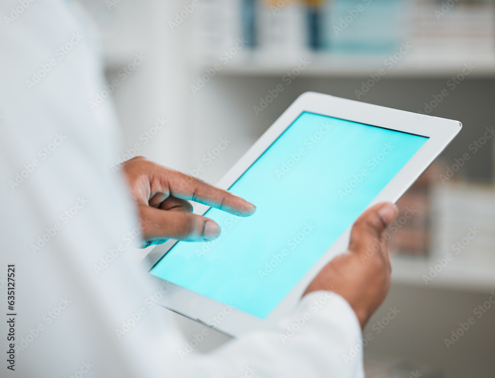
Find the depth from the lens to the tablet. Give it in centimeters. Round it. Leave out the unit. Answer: 52
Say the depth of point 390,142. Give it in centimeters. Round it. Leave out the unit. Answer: 52
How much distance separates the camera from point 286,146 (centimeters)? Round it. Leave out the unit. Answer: 56
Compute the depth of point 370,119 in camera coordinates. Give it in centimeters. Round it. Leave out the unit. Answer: 54
